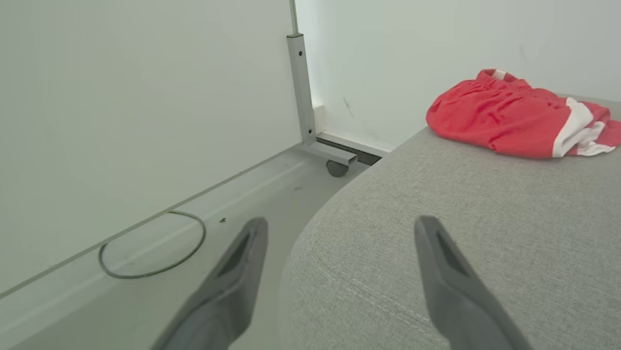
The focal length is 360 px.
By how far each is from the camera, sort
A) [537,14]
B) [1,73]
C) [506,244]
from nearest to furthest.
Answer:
[506,244] → [1,73] → [537,14]

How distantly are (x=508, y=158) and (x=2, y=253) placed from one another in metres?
0.794

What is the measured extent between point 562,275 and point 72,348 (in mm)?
754

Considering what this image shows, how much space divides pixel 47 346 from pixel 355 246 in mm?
648

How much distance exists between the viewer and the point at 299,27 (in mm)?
1040

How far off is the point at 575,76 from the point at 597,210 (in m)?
0.502

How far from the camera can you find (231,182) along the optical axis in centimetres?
100.4

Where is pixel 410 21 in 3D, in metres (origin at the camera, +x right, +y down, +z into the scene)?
(0.227, -0.346, 0.841)

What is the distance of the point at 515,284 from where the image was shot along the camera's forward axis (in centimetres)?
24.2

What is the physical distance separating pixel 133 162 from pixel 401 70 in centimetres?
64.0

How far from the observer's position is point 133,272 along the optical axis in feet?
2.594

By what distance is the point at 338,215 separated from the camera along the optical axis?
13.89 inches

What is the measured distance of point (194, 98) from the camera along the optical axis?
822 millimetres

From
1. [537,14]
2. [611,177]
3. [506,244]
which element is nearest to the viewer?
[506,244]

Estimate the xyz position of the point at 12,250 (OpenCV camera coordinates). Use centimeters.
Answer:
(-51.9, 13.1, 63.3)

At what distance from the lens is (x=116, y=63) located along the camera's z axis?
0.697 m

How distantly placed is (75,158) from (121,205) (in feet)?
0.419

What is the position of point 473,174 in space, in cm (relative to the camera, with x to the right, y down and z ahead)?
(16.4, -0.1, 35.4)

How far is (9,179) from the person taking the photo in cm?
61.2

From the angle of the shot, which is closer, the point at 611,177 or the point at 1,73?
the point at 611,177

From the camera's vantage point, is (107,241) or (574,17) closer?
(574,17)

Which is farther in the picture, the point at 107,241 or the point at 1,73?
the point at 107,241

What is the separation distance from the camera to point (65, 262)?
700mm
